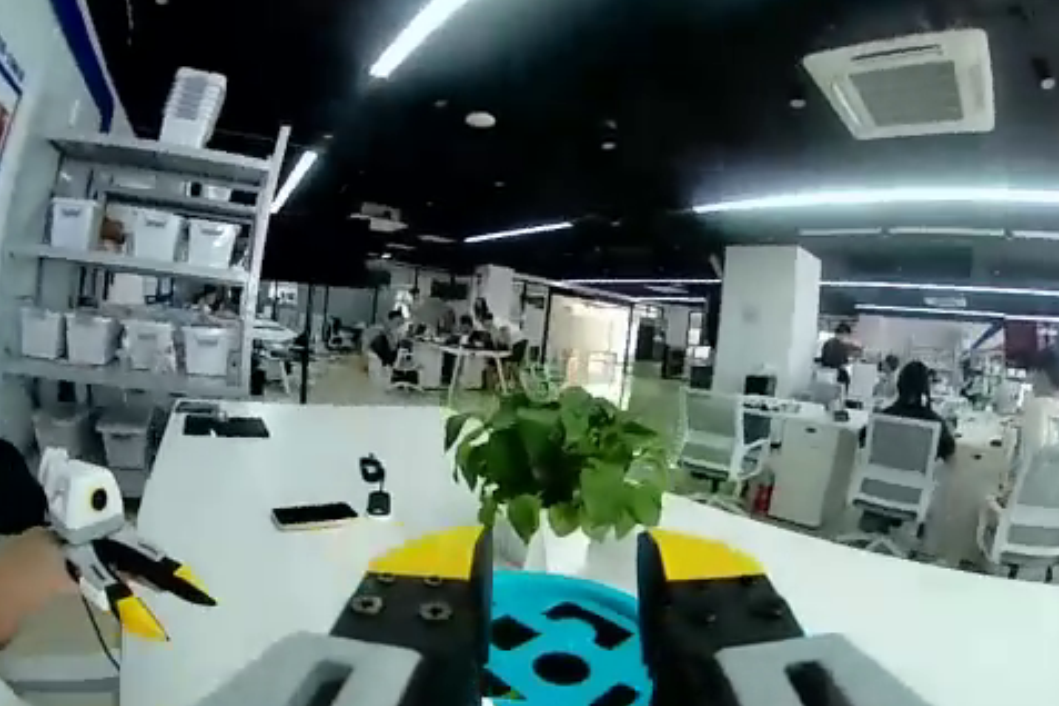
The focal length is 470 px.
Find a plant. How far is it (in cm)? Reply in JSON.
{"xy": [567, 458], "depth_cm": 65.2}
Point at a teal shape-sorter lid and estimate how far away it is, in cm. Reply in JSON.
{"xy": [567, 678], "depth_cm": 21.7}
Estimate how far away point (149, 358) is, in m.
1.65
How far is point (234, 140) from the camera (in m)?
3.48
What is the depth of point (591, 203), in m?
4.92
